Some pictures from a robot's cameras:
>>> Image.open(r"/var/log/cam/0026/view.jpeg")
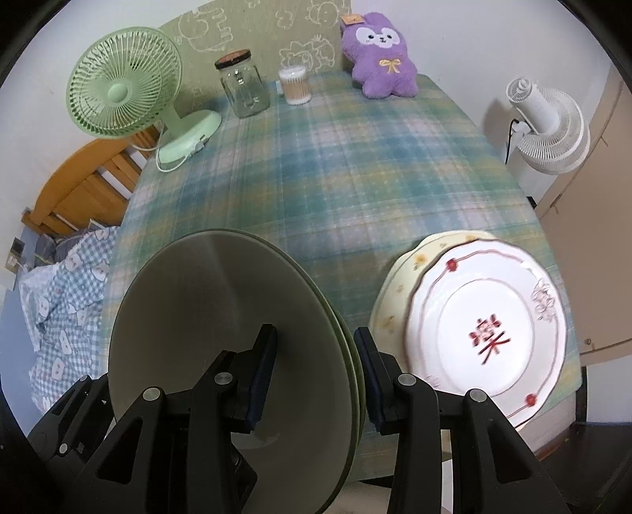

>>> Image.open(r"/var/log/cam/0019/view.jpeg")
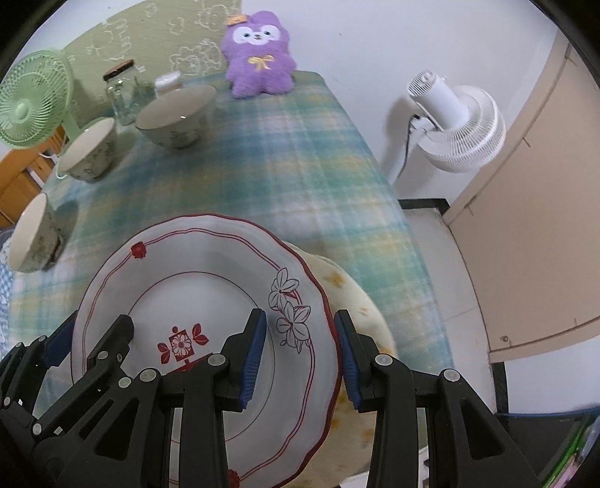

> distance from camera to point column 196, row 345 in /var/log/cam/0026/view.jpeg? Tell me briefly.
Approximately 12.1 centimeters.
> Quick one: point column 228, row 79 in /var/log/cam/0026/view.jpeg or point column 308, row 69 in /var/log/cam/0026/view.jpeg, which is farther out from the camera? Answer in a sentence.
The farther one is point column 308, row 69 in /var/log/cam/0026/view.jpeg.
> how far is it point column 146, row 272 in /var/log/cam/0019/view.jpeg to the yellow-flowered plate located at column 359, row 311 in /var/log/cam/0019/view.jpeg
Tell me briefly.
Just about 14.9 centimeters.
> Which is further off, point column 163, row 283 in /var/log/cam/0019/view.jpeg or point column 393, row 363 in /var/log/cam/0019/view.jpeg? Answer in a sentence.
Point column 163, row 283 in /var/log/cam/0019/view.jpeg is deeper.
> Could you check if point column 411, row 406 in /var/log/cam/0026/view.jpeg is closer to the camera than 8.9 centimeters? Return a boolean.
true
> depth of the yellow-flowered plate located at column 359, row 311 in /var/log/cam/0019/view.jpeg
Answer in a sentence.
That's 15.2 centimeters.
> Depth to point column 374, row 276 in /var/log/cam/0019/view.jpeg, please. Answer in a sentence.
Its depth is about 21.7 centimeters.
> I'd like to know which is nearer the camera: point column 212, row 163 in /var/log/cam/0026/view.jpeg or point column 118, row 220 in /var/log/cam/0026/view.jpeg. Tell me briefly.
Looks like point column 212, row 163 in /var/log/cam/0026/view.jpeg.
